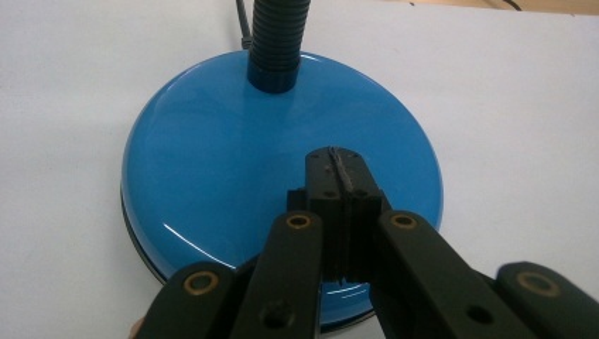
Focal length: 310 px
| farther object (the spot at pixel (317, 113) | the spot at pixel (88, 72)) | The spot at pixel (88, 72). |
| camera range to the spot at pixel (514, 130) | 0.20 m. |
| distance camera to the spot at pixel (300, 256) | 0.06 m. |
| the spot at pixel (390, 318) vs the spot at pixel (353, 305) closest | The spot at pixel (390, 318). |
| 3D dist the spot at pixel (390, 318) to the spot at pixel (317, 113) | 0.10 m. |
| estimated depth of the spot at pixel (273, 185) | 0.12 m. |
